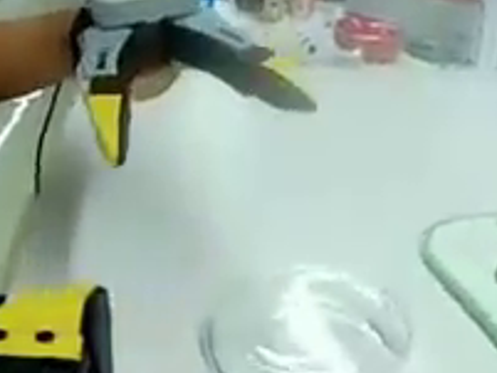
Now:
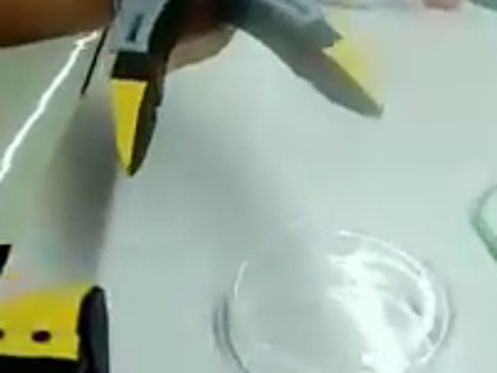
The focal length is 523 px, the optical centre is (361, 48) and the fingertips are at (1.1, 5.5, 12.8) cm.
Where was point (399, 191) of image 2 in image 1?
[351, 228]
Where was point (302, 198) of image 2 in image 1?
[264, 235]
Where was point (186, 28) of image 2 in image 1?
[142, 64]
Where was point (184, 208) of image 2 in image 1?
[155, 245]
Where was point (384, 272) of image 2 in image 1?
[344, 298]
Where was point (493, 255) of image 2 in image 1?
[439, 280]
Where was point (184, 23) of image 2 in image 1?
[140, 59]
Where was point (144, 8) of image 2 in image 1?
[106, 45]
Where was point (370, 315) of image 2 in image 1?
[333, 335]
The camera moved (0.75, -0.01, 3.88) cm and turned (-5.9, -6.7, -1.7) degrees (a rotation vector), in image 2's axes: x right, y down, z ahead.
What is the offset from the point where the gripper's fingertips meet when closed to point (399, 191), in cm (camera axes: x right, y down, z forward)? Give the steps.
Same point in image 1: (351, 228)
Lens distortion: too large to triangulate
Estimated depth ≈ 34.4 cm
Right of the camera ≈ 2.6 cm
Down from the camera ≈ 9.7 cm
Offset = (right, down, depth) − fingertips = (2.6, 9.7, 34.4) − (1.1, 5.5, 12.8) = (1.5, 4.2, 21.6) cm
If I closed now, would that point be between the fingertips? no
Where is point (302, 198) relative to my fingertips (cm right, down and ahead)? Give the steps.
Same point in image 1: (264, 235)
Lens distortion: too large to triangulate
Estimated depth ≈ 32.0 cm
Right of the camera ≈ -3.7 cm
Down from the camera ≈ 9.5 cm
Offset = (right, down, depth) − fingertips = (-3.7, 9.5, 32.0) − (1.1, 5.5, 12.8) = (-4.8, 4.0, 19.2) cm
If I closed now, would that point be between the fingertips? no
